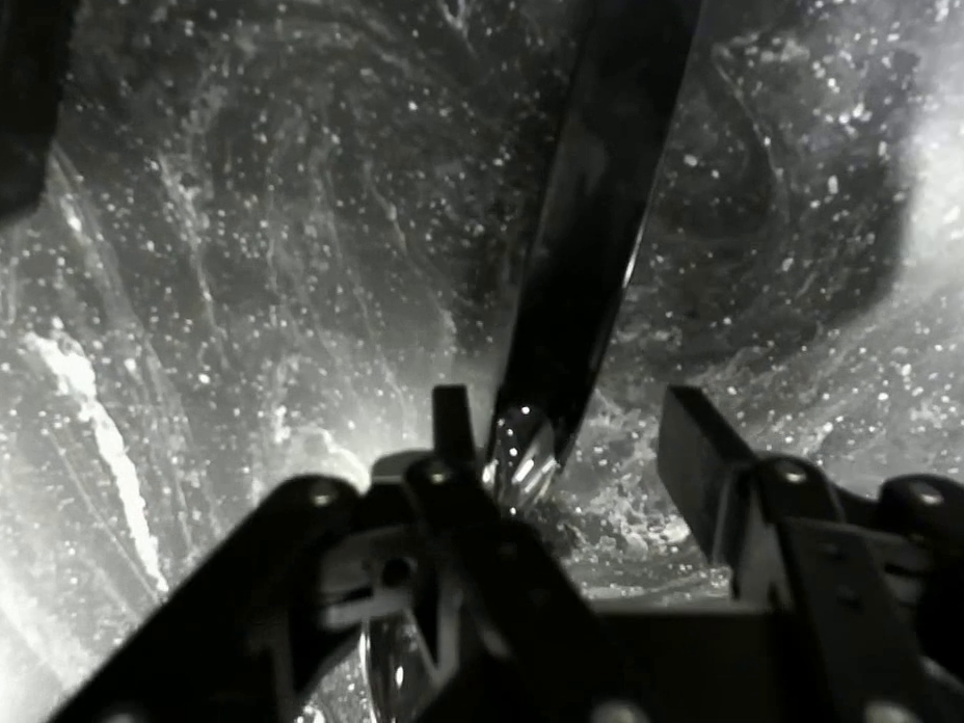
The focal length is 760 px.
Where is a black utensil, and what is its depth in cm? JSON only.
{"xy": [597, 194], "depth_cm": 15.6}
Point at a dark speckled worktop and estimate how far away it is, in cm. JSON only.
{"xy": [293, 236], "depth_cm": 17.5}
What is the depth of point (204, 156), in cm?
16.9
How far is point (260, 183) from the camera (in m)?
0.17
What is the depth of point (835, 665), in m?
0.08
